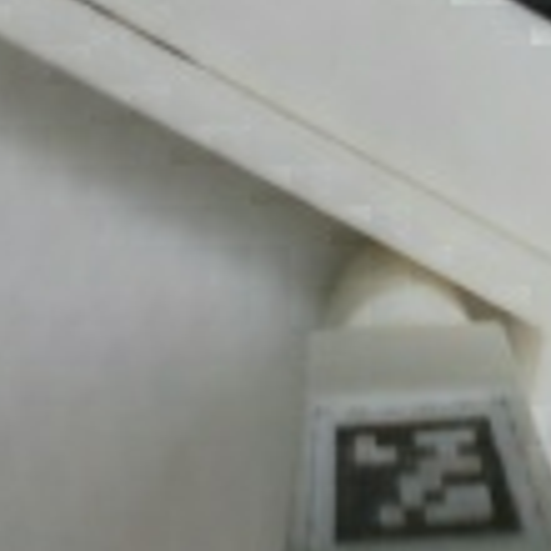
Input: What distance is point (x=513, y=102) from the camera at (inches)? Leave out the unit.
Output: 4.7
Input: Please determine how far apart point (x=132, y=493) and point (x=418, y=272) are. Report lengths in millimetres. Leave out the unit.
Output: 66
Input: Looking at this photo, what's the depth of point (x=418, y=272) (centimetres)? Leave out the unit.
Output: 13.4
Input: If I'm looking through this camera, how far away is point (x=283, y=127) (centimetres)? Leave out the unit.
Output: 12.6
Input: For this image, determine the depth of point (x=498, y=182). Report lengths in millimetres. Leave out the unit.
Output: 122
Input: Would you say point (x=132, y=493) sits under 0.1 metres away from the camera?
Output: No.
